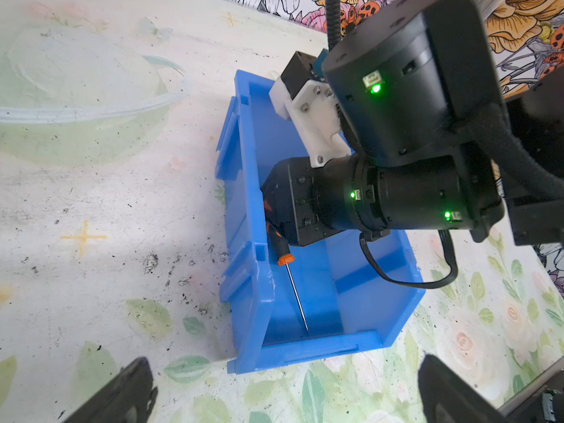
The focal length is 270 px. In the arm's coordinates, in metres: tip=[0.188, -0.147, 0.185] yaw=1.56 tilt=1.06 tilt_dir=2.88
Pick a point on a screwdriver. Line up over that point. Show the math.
Screwdriver: at (285, 255)
Going straight down, the gripper lands at: (202, 388)
Error right in the picture ≈ 0.048 m
Error up in the picture ≈ 0.096 m
Picture right, in the arm's axes = (cos(yaw), sin(yaw)) = (cos(1.56), sin(1.56)) = (0.011, 1.000)
Picture up, in the arm's axes = (-sin(yaw), cos(yaw)) = (-1.000, 0.011)
Move = error right × picture right + error up × picture up = 0.048 × (0.011, 1.000) + 0.096 × (-1.000, 0.011) = (-0.095, 0.049) m
Target = tip + move = (0.188, -0.147) + (-0.095, 0.049) = (0.093, -0.098) m
Distance to move = √((-0.095)² + 0.049²) = 0.107 m
Lined up before the move (within 0.02 m)? 0.107 ≥ 0.02, so no
